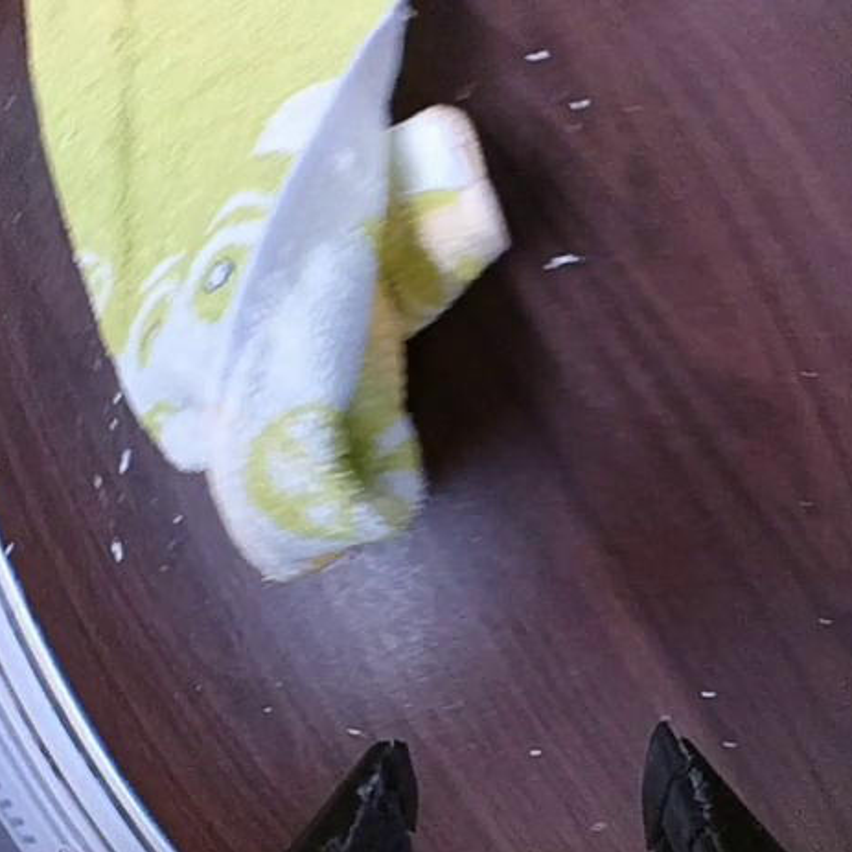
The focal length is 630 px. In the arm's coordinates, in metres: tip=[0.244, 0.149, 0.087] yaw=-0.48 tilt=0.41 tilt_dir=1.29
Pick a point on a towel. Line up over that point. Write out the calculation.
Towel: at (378, 221)
Going straight down, the gripper lands at: (554, 626)
Gap right in the picture ≈ -0.035 m
Gap up in the picture ≈ 0.102 m
Picture right, in the arm's axes = (cos(yaw), sin(yaw)) = (cos(-0.48), sin(-0.48)) = (0.887, -0.462)
Picture up, in the arm's axes = (-sin(yaw), cos(yaw)) = (0.462, 0.887)
Move = gap right × picture right + gap up × picture up = -0.035 × (0.887, -0.462) + 0.102 × (0.462, 0.887) = (0.016, 0.107) m
Goal = tip + move = (0.244, 0.149) + (0.016, 0.107) = (0.260, 0.256) m
Length of the move = √(0.016² + 0.107²) = 0.108 m
Already lined up (within 0.02 m)? 0.108 ≥ 0.02, so no
